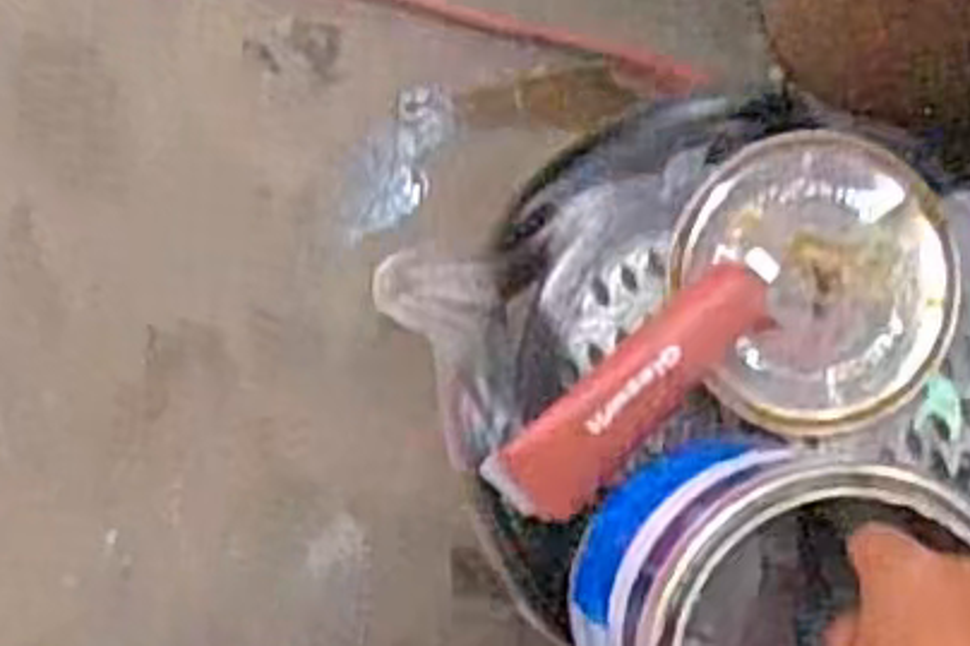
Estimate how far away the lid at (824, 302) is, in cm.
76.6
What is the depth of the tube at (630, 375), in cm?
73.5
